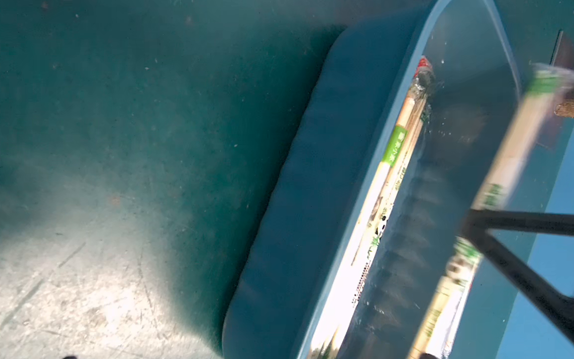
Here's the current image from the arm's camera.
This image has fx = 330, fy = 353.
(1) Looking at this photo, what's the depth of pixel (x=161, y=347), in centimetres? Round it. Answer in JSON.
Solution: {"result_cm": 17}
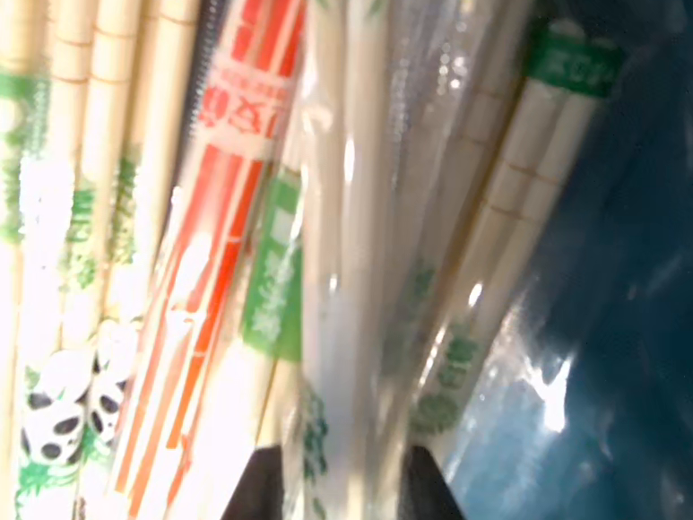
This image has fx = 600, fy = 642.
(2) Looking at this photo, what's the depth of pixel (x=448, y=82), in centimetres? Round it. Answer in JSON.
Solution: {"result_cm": 8}
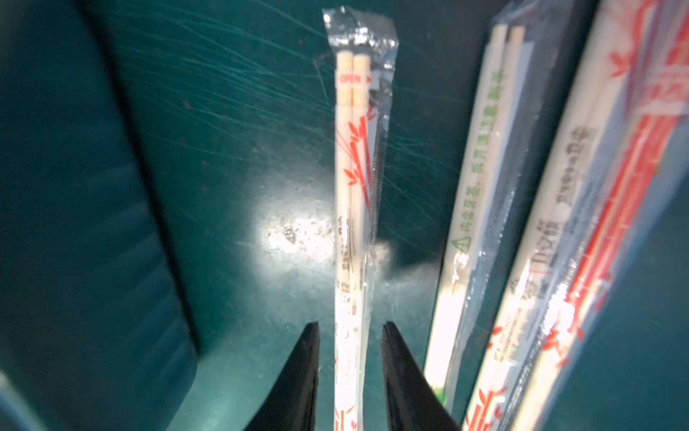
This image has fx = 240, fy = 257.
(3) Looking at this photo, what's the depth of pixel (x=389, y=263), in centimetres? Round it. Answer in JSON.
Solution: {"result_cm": 11}
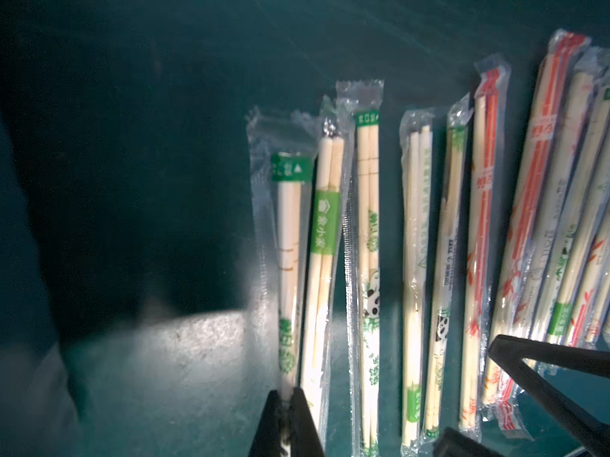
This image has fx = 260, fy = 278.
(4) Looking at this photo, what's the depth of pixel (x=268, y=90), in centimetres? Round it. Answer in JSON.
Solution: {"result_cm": 10}
